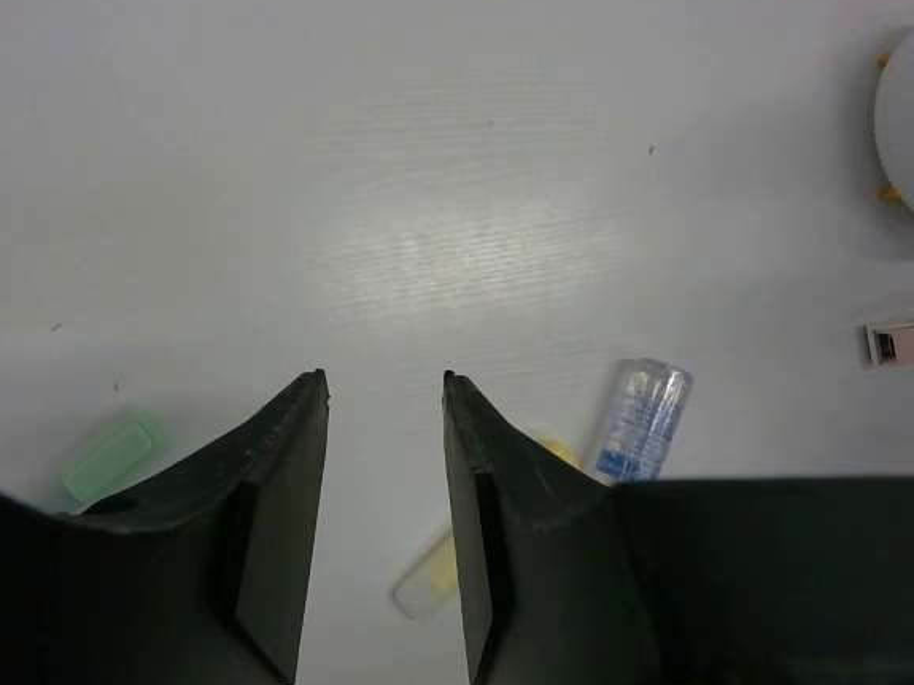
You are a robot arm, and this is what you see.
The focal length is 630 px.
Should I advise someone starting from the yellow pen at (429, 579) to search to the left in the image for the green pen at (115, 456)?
yes
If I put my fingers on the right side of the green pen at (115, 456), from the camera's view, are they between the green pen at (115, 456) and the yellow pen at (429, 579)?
yes
